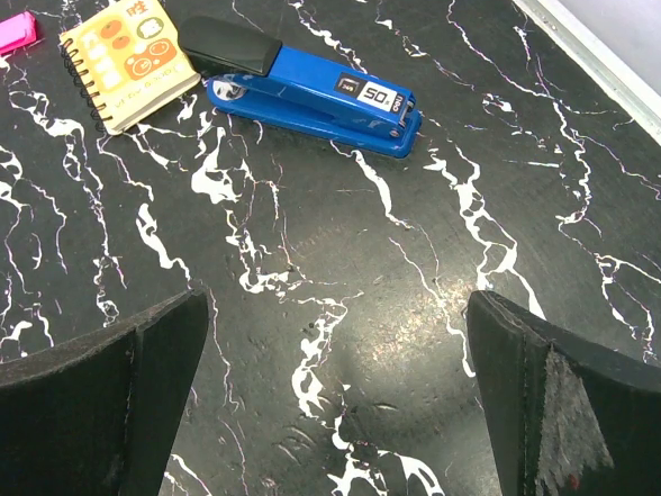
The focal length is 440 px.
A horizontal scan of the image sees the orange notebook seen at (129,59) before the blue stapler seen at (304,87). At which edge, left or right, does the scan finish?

right

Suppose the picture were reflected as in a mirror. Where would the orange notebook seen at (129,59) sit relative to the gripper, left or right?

right

